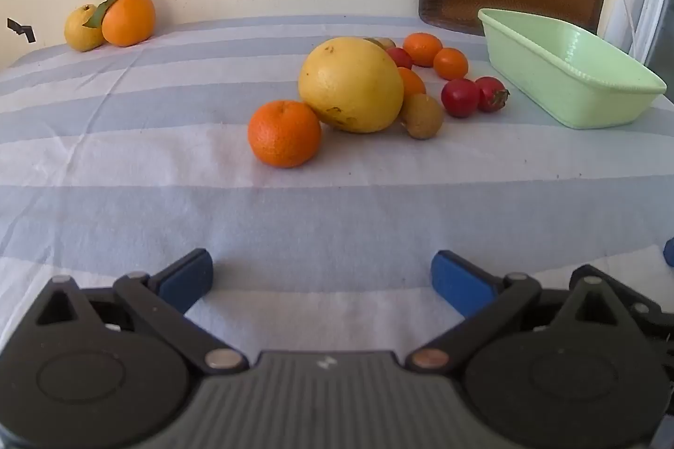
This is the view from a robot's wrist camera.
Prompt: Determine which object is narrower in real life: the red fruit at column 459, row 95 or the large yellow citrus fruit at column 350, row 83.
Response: the red fruit

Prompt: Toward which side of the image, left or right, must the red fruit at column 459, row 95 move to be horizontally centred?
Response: left

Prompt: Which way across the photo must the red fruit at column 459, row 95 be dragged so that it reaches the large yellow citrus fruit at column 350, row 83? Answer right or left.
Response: left

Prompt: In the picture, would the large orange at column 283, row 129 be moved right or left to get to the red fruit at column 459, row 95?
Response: right

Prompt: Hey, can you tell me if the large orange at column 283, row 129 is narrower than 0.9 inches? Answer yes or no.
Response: no

